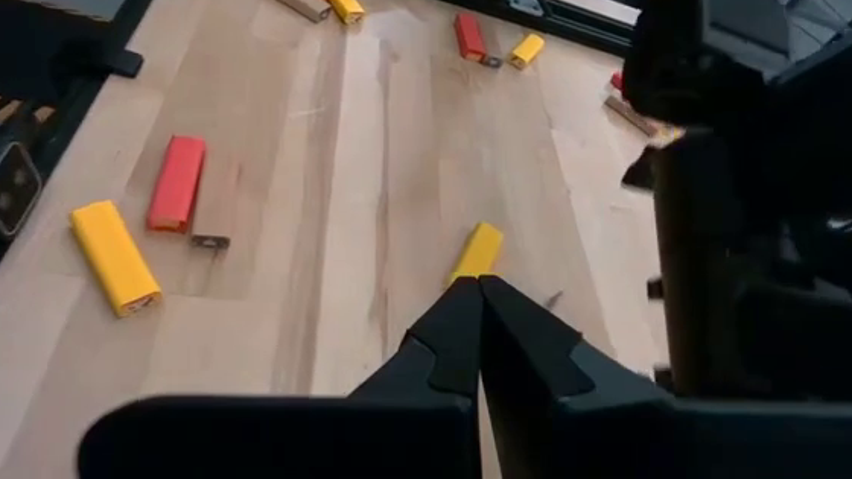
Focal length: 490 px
Would the gripper, opening to 2 in, be wide enough for the red block seen at <175, 190>? Reply YES or NO.
YES.
In this wrist photo, which way must the yellow block seen at <107, 244> be shifted sideways to sit at the horizontal centre?
Right.
